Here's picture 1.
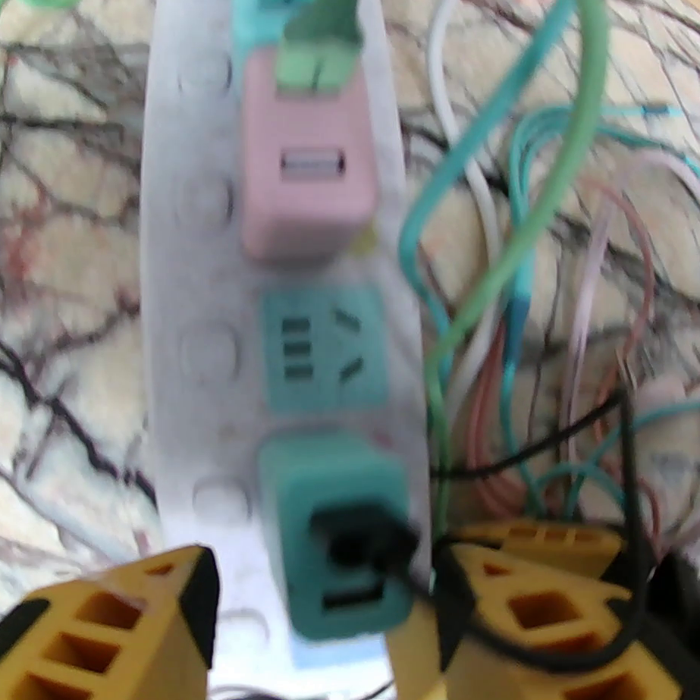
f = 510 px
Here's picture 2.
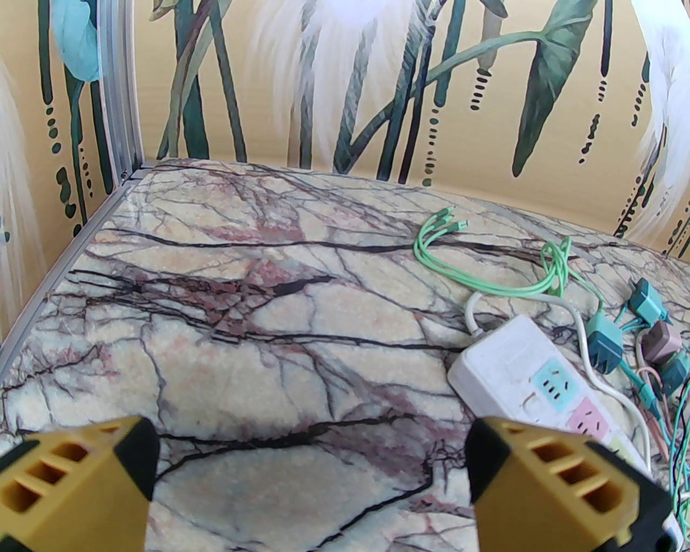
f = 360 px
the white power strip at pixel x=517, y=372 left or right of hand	right
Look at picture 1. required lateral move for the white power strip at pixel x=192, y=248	left
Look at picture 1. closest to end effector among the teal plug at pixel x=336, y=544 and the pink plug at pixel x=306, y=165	the teal plug
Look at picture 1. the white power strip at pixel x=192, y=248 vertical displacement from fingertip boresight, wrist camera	39 mm up
